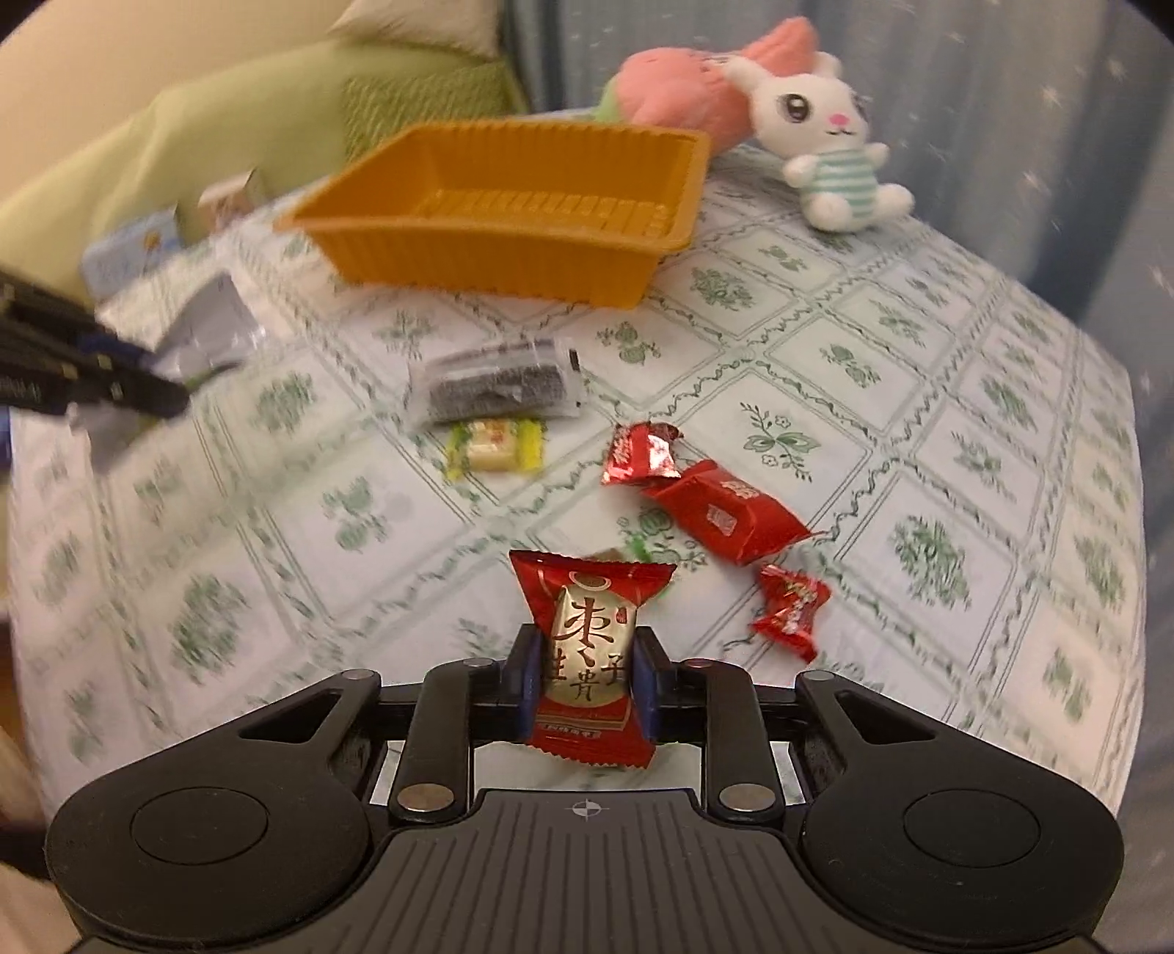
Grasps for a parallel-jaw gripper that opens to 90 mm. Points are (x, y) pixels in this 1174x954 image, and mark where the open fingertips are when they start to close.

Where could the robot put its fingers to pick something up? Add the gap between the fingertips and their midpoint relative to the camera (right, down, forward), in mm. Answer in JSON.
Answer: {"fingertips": [[641, 533], [737, 474]], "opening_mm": 55, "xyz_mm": [45, -2, 227]}

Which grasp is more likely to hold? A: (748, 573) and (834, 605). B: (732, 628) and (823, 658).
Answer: B

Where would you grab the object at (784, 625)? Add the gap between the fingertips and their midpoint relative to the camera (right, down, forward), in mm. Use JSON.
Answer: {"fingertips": [[740, 658], [839, 584]], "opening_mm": 56, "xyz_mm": [81, 43, 199]}

